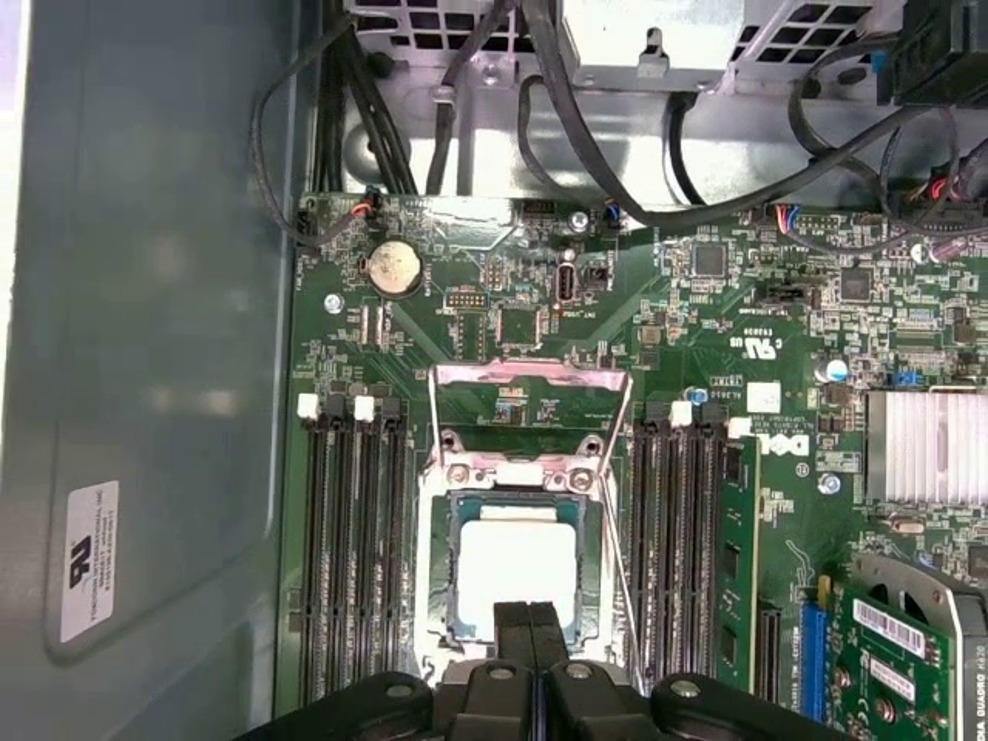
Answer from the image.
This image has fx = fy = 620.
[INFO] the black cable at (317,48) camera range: 221 mm
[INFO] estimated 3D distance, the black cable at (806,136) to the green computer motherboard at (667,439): 125 mm
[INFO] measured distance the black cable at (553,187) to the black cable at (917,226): 136 mm
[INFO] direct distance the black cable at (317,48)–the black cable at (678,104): 143 mm
